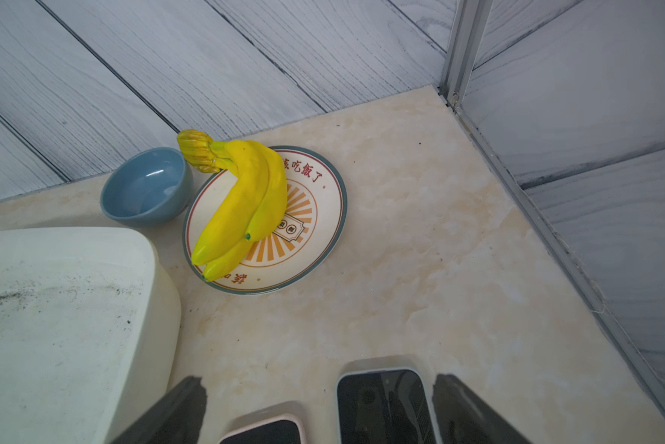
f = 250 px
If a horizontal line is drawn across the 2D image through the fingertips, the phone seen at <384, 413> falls below it.
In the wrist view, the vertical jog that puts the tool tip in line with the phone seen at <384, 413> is 0.12 m down.
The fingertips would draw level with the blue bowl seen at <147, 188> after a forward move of 0.29 m.
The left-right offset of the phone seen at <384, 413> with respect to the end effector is 0.05 m to the right.
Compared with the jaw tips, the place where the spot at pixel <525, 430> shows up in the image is lower.
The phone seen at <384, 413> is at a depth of 0.20 m.
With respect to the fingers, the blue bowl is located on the left.
